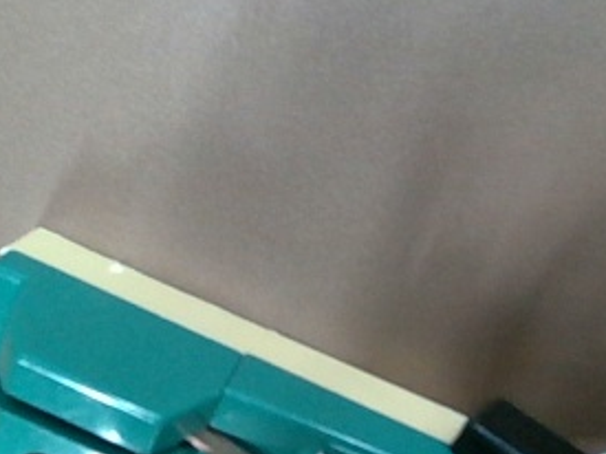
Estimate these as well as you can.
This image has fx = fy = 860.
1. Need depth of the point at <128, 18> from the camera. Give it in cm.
17.0
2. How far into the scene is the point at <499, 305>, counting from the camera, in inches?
6.8
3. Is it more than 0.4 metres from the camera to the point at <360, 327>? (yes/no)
no
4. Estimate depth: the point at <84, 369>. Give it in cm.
14.4
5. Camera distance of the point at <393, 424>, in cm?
16.4
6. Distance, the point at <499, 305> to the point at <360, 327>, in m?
0.029
